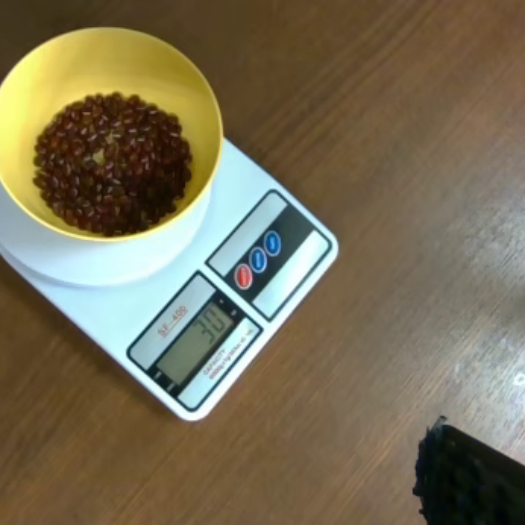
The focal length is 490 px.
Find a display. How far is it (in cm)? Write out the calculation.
Pixel: (208, 328)
Opposite edges: (167, 375), (223, 311)
Size in the image = √((223 − 167)² + (375 − 311)²) = 85 px
Real size ≈ 5.2 cm
Depth = focal length × real size ÷ size in the image = 490 × 5.2 ÷ 85 = 30.0 cm
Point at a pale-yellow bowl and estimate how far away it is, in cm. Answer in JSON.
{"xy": [94, 61], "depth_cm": 28.1}
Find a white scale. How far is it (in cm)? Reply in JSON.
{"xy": [182, 296], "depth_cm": 30.4}
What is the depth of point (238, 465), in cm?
30.7
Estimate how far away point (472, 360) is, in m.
0.33
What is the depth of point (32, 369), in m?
0.31
